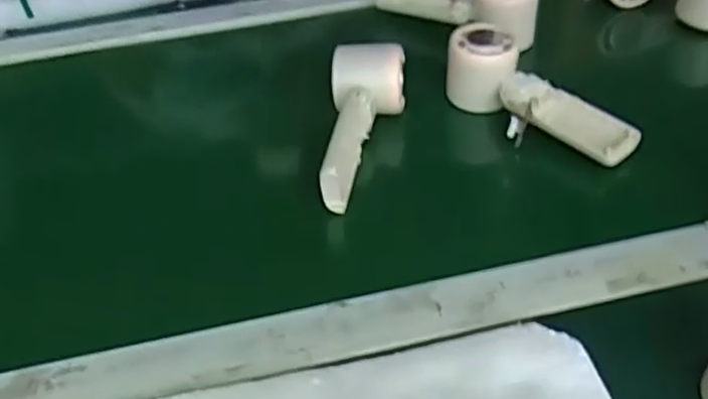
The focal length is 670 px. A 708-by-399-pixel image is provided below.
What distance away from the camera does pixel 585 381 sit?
0.352 metres

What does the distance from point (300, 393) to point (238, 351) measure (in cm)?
5.5

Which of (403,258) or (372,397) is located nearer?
(372,397)

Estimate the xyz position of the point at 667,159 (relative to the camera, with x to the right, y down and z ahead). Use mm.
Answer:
(327, -41, 700)

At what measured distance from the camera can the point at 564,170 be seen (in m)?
0.505

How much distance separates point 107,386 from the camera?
0.376m

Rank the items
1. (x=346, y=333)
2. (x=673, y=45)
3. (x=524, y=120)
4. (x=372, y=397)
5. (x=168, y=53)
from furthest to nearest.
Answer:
(x=168, y=53)
(x=673, y=45)
(x=524, y=120)
(x=346, y=333)
(x=372, y=397)

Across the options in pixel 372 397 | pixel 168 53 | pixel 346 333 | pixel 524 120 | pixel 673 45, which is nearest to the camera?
pixel 372 397

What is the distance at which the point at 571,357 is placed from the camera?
0.362 meters

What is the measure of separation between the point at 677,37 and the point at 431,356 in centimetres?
47.3

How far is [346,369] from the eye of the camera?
36.6cm

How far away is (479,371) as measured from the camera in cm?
35.9

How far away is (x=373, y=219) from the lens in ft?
1.775

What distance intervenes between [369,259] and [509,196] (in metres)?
0.120

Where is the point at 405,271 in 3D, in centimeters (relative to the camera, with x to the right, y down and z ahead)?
(4.1, 5.7, 53.4)

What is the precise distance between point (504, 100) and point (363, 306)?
21.8cm

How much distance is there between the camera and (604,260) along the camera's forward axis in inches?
16.56

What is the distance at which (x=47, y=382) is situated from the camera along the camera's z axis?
38.0 centimetres

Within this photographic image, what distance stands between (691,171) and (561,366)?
0.422 m

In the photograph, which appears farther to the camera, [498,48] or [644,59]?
[644,59]

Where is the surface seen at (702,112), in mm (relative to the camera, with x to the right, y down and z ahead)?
(348, -87, 671)

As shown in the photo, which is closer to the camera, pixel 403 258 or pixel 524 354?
pixel 524 354

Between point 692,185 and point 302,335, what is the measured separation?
488 mm
